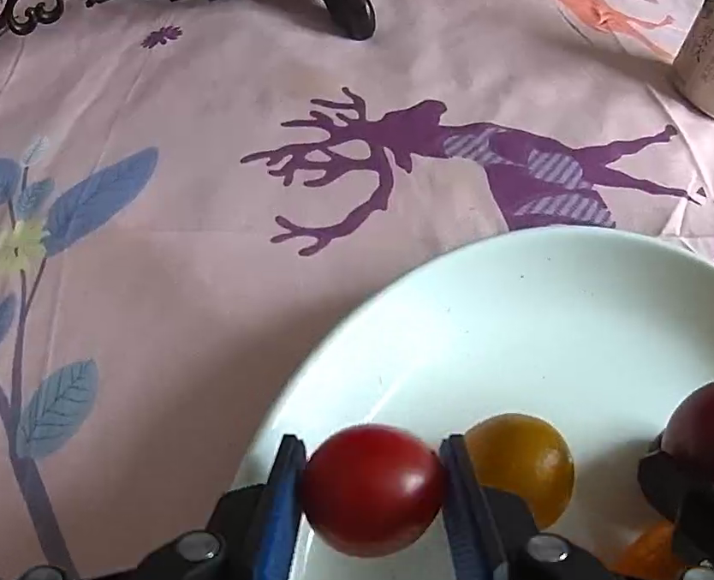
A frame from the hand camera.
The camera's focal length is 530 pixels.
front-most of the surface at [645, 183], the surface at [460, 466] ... The surface at [460, 466]
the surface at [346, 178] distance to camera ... 226 mm
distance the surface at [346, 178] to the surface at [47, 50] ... 244 mm
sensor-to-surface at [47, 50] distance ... 287 mm
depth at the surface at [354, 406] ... 153 mm
